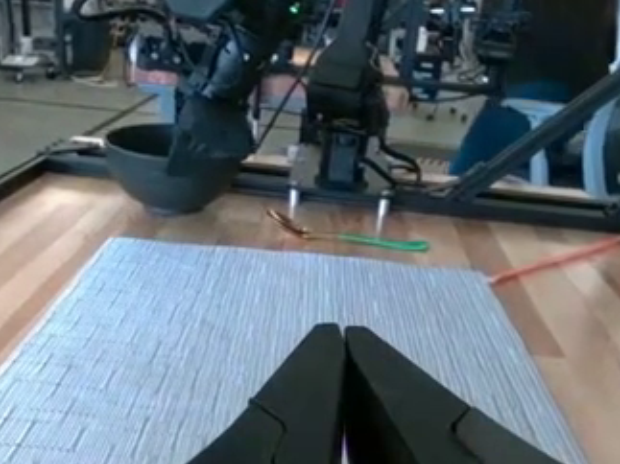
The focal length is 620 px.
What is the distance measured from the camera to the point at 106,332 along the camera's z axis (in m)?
0.448

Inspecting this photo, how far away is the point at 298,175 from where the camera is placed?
0.760 metres

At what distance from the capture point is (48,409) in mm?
362

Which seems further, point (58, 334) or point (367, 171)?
point (367, 171)

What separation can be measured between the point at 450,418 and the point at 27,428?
0.338 metres

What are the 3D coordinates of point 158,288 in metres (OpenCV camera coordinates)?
(-0.128, 0.048, 0.520)

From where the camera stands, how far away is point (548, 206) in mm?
790

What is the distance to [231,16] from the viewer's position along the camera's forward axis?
0.490 metres

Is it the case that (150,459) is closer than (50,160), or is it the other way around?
(150,459)

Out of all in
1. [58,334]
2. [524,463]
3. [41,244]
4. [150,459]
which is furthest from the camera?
[41,244]

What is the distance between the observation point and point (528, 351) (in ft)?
1.578

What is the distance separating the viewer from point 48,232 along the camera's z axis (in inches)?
23.91

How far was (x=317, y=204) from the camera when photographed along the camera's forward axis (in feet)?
2.490

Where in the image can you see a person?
[565,16]

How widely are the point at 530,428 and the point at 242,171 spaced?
515 mm

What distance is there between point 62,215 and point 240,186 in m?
0.222

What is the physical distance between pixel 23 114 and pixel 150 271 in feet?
13.657

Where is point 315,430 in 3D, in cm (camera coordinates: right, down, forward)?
(0.1, 2.2, 6.7)
